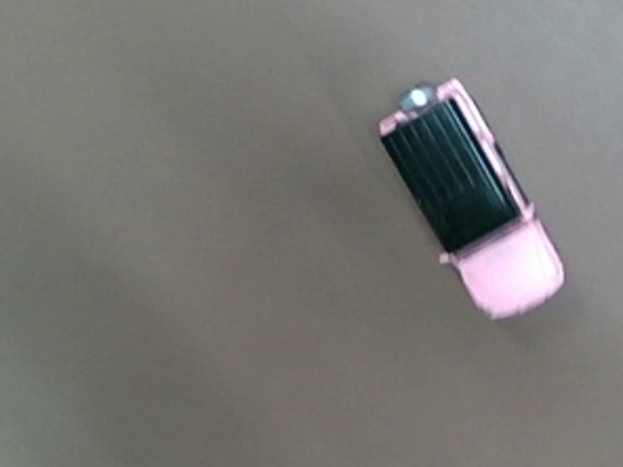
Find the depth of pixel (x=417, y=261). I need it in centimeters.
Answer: 46.3 centimetres
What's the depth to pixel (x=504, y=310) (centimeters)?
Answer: 42.3 centimetres
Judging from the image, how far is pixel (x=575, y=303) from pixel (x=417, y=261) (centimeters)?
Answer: 9.3 centimetres
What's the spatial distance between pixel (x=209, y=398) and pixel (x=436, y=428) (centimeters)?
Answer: 14.0 centimetres
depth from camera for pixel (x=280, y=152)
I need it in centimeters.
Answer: 46.8 centimetres
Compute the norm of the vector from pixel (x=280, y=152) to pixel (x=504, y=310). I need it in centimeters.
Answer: 15.3 centimetres
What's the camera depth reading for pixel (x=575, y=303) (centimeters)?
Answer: 44.6 centimetres
